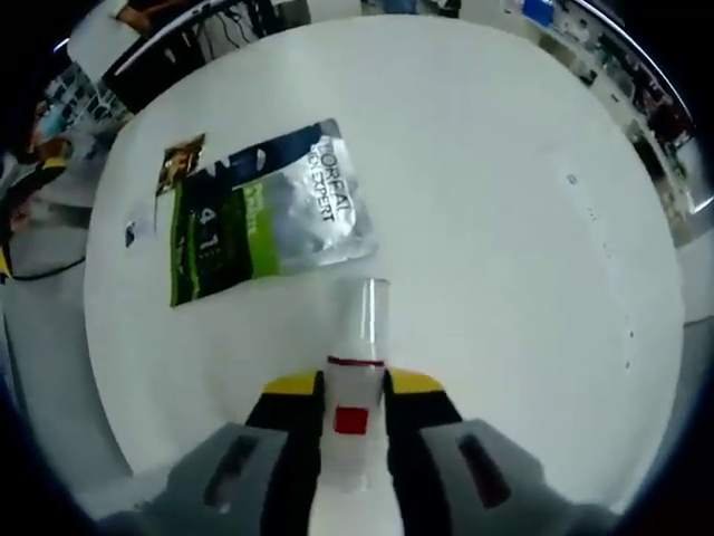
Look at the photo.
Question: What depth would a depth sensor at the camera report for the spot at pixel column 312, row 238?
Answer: about 0.142 meters

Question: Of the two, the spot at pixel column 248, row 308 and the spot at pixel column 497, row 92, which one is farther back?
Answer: the spot at pixel column 497, row 92

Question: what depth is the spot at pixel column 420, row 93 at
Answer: about 0.177 meters

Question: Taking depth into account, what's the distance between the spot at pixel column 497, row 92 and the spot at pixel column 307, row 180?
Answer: about 0.255 meters

